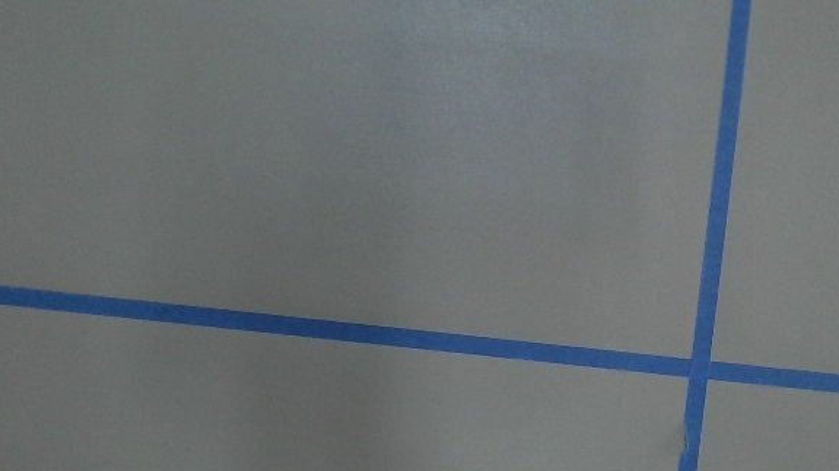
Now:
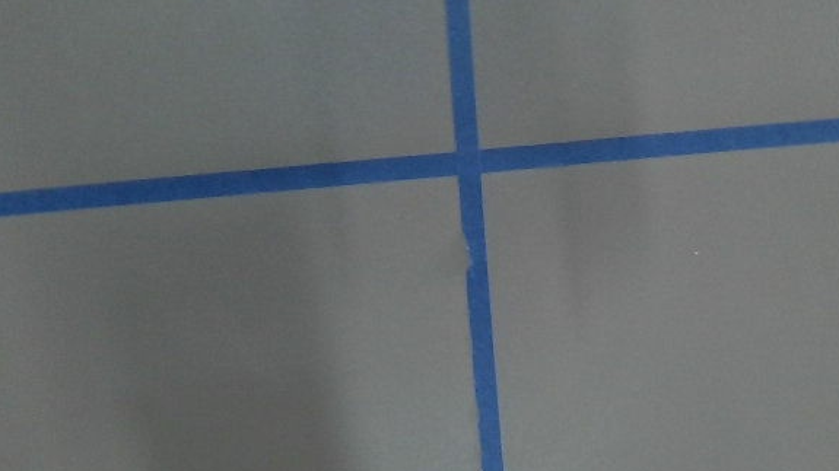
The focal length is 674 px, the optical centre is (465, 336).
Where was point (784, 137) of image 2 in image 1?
out of view
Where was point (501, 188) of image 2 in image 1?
[723, 395]
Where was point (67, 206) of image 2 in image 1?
[376, 340]
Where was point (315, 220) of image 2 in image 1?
[569, 390]
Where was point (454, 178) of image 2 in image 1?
[685, 379]
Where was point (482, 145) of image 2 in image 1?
[713, 357]
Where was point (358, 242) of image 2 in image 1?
[598, 414]
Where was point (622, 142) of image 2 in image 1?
[824, 377]
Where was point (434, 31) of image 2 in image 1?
[694, 264]
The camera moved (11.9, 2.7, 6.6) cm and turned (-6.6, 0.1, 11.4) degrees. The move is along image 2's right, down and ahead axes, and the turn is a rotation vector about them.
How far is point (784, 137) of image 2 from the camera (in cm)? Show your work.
In image 1: out of view, so can't triangulate
Depth ~ 29.4 cm
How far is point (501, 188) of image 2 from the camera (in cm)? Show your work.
In image 1: (723, 395)
Lens distortion: small
With the camera's turn undone = (723, 395) rotated by (6.6, -0.1, -11.4) degrees = (721, 266)
Disparity in x = 721 - 501 = 220 px
Pixels from centre = 721 - 465 = 256 px
Depth = (focal length * move right - pixels from centre * move ahead) / disparity = (674 * 11.9 - 256 * 6.6) / 220 = (8020.6 - 1689.6) / 220 = 6331 / 220 = 28.8 cm
